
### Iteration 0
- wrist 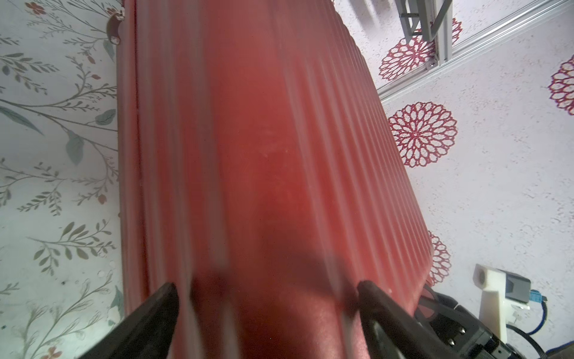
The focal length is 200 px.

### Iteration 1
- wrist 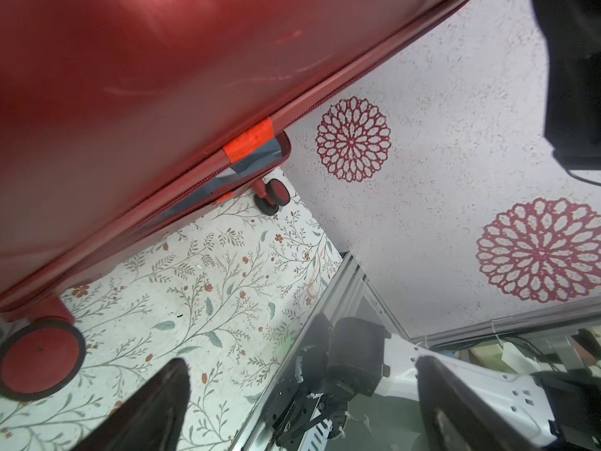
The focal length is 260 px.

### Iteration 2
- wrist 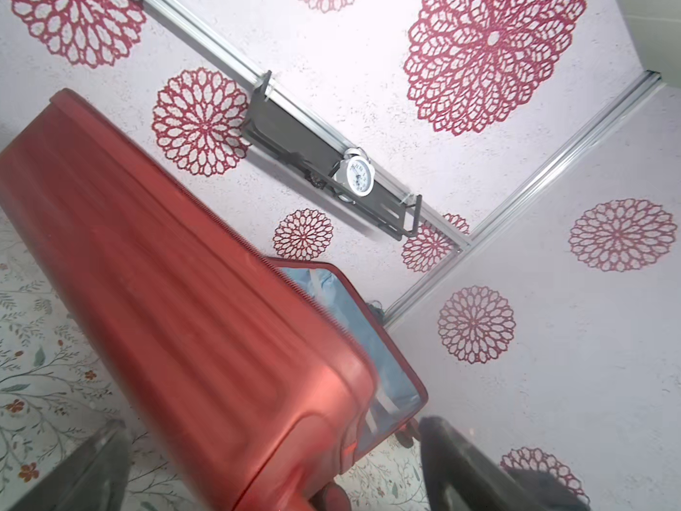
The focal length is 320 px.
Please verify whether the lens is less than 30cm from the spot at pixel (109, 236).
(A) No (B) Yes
B

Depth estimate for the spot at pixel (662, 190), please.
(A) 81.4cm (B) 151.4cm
A

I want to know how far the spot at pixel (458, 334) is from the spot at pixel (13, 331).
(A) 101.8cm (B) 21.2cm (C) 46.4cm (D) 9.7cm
A

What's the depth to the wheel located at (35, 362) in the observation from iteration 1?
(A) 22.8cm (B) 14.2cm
A

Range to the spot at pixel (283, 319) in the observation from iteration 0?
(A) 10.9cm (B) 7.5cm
B

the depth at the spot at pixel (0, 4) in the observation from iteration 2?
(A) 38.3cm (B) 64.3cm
A

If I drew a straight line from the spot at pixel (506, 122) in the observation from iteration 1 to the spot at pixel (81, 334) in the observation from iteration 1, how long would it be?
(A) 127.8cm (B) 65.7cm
B

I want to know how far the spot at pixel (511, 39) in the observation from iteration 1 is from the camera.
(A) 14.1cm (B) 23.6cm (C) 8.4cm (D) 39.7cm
D

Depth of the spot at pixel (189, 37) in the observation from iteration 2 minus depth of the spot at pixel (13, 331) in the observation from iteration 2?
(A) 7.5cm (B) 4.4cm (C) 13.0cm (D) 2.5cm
C

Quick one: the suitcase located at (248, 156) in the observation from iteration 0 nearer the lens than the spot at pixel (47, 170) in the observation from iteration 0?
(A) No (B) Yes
B

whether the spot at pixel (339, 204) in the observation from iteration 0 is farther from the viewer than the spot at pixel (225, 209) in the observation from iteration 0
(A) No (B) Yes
B

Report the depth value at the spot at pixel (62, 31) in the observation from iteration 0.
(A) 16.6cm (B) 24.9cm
B

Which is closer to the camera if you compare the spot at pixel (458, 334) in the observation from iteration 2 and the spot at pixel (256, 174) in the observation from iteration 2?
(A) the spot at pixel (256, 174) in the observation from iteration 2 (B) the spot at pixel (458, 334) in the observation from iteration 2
A

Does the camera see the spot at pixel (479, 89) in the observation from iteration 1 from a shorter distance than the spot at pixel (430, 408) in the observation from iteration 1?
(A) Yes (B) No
B

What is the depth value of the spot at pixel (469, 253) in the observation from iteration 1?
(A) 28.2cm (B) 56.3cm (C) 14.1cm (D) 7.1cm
B

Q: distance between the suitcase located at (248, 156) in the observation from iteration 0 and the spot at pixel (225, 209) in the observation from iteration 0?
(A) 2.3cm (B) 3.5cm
A

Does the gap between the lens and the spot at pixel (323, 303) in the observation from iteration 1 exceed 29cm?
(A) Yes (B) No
A

